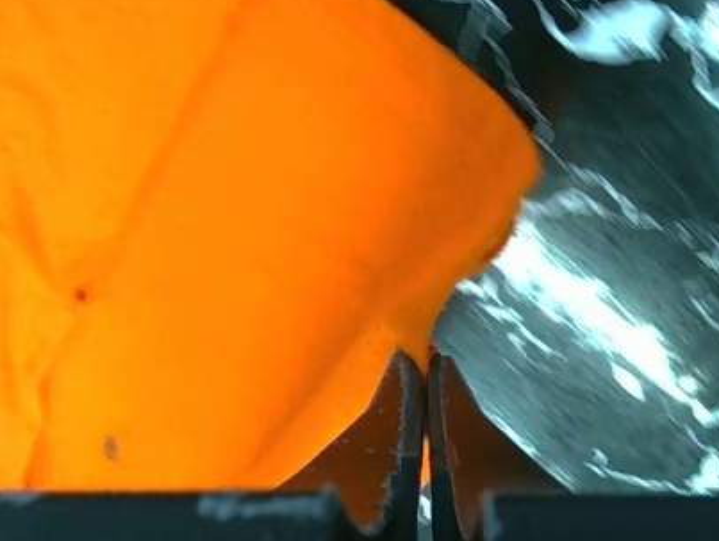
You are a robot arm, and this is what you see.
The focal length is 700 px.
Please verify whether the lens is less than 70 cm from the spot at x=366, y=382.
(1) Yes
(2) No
1
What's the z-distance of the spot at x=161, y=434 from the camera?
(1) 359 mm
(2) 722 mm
1
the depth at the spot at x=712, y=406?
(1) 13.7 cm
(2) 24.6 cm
2
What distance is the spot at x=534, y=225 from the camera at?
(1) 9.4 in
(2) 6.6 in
1
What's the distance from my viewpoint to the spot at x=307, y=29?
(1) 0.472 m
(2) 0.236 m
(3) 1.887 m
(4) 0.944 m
2
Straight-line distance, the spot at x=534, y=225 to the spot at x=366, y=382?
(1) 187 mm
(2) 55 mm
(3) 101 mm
3
